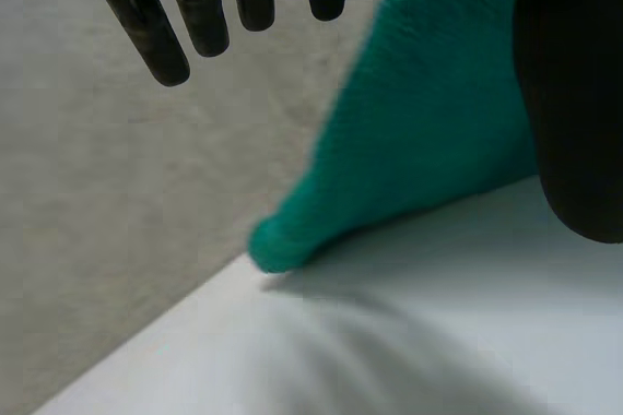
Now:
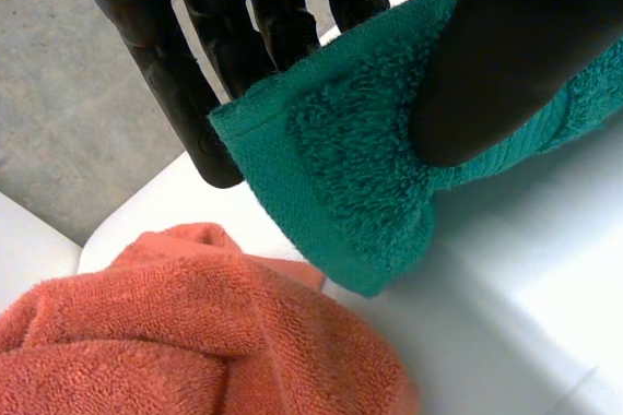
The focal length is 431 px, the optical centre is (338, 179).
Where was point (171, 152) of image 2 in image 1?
[58, 381]
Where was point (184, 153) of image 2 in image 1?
[74, 383]
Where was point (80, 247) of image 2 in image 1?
out of view
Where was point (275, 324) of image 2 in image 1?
out of view
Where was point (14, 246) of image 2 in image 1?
out of view
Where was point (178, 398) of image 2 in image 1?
out of view
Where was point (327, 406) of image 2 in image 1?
out of view
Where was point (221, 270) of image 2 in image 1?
out of view
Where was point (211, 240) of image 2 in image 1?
out of view
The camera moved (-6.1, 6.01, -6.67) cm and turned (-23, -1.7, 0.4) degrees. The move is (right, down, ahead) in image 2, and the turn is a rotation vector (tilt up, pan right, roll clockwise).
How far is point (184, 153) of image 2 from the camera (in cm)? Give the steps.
In image 1: (74, 383)
Lens distortion: small
Corrected for the turn = (74, 383) rotated by (23, 1.7, -0.4) degrees = (116, 196)
Disparity in x = 116 - 184 = -68 px
Pixels from centre = 116 - 338 = -222 px
Depth = (focal length * move right - pixels from centre * move ahead) / disparity = (431 * (-6.1) - (-222) * (-6.67)) / (-68) = (-2629.1 - 1480.74) / (-68) = -4109.84 / (-68) = 60.4 cm
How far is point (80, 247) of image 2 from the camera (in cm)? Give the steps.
In image 1: out of view, so can't triangulate
Estimated depth: about 57.9 cm
